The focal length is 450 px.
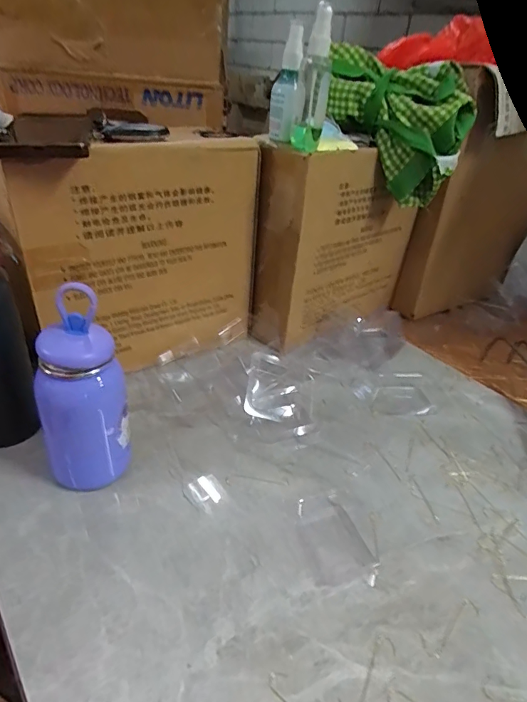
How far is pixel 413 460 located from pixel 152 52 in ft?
2.229

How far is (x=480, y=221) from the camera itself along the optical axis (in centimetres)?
77.6

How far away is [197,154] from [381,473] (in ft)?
1.308

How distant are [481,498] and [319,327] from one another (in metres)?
0.319

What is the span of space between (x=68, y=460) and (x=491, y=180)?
738 millimetres

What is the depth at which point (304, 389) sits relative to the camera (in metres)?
0.564

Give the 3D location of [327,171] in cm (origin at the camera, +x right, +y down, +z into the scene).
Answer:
(7.7, -21.4, 52.9)

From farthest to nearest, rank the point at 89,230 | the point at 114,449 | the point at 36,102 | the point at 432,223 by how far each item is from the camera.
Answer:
1. the point at 432,223
2. the point at 36,102
3. the point at 89,230
4. the point at 114,449

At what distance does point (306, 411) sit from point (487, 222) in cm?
51.9

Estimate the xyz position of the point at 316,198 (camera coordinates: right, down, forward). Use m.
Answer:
(0.064, -0.185, 0.540)

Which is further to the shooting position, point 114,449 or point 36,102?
point 36,102

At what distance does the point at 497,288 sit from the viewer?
0.883 m

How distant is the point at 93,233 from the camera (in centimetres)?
46.4

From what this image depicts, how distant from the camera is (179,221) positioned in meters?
0.513

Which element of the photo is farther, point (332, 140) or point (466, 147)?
point (466, 147)

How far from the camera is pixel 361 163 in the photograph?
56.6 centimetres

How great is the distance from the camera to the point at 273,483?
452 millimetres

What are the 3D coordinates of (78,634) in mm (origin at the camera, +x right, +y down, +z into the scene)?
(-134, 205, 322)

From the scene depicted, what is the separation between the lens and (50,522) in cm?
39.4

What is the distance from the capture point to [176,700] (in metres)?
0.292

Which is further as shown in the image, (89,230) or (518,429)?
(518,429)

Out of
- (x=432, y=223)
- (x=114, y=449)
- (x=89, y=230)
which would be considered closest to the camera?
(x=114, y=449)

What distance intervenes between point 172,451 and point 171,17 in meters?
0.616
